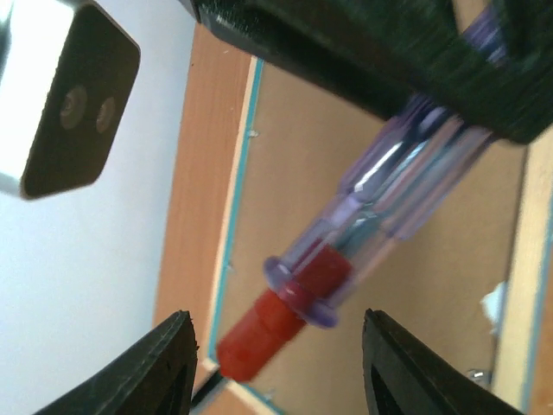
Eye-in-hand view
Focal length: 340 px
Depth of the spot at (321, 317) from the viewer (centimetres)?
7.8
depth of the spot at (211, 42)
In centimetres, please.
58.0
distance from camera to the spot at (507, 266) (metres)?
0.221
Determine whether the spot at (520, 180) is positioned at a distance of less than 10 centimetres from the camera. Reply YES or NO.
NO
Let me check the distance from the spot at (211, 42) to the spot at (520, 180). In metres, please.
0.522
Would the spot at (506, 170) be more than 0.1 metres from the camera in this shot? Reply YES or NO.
YES
